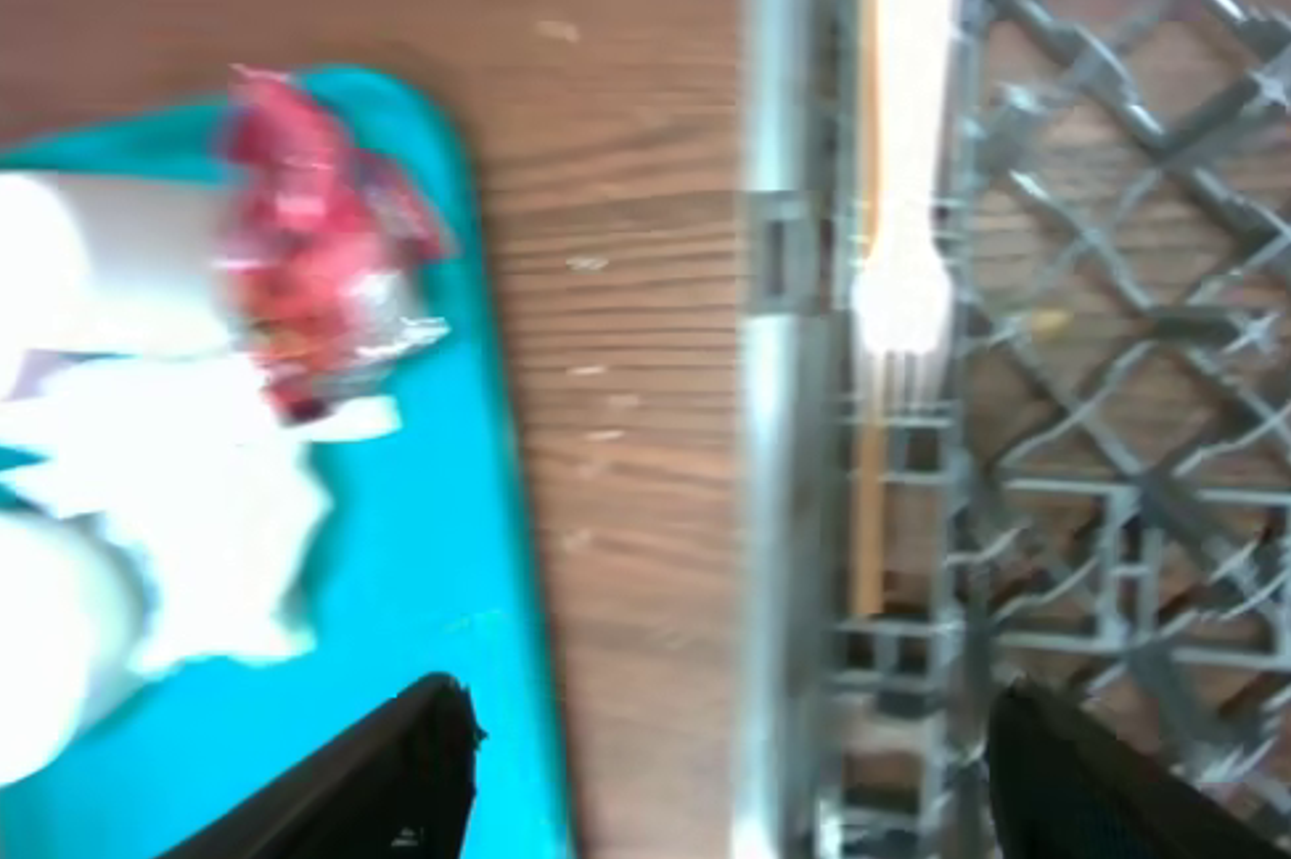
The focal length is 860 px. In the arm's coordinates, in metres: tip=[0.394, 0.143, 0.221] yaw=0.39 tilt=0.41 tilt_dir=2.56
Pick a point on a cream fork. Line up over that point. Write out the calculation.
Cream fork: at (898, 307)
Going straight down, the gripper lands at: (871, 461)
Offset right in the image ≈ 0.009 m
Offset up in the image ≈ 0.050 m
Image right, in the arm's axes = (cos(yaw), sin(yaw)) = (cos(0.39), sin(0.39)) = (0.925, 0.380)
Image up, in the arm's axes = (-sin(yaw), cos(yaw)) = (-0.380, 0.925)
Move = offset right · image right + offset up · image up = 0.009 · (0.925, 0.380) + 0.050 · (-0.380, 0.925) = (-0.011, 0.050) m
New position = tip + move = (0.394, 0.143) + (-0.011, 0.050) = (0.383, 0.193) m
Length of the move = √((-0.011)² + 0.050²) = 0.051 m
Lined up to begin with (within 0.02 m)? 0.051 ≥ 0.02, so no
